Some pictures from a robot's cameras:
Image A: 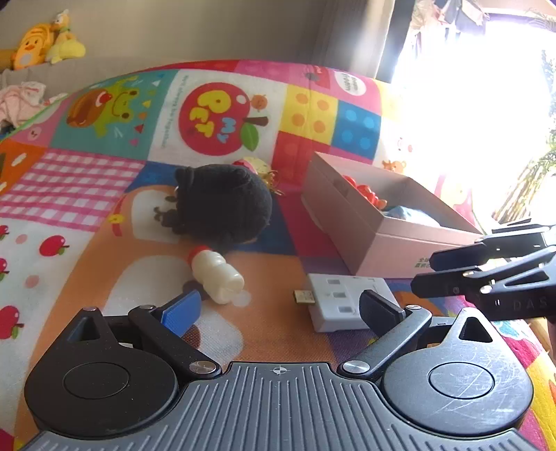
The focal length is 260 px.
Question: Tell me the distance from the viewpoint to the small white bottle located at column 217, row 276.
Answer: Roughly 17.0 centimeters from the viewpoint.

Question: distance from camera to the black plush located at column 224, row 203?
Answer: It's about 20.6 centimeters away.

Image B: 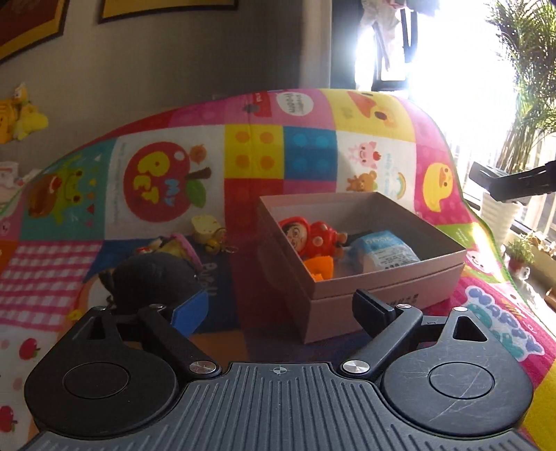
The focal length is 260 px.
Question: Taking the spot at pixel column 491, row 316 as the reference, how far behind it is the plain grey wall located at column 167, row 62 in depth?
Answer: The gap is 73.1 centimeters.

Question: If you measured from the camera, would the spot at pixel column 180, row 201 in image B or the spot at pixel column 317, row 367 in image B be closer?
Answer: The spot at pixel column 317, row 367 in image B, I think.

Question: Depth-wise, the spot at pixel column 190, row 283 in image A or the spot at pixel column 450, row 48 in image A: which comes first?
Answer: Looks like the spot at pixel column 190, row 283 in image A.

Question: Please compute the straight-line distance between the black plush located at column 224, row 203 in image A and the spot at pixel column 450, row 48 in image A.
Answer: I get 303.3 centimeters.

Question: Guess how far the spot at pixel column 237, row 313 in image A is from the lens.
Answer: Around 17.5 centimeters.

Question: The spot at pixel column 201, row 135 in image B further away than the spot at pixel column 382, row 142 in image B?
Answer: no

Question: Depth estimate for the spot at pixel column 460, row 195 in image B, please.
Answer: About 55.9 centimeters from the camera.

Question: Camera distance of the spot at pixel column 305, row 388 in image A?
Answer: 5.4 centimeters or so.

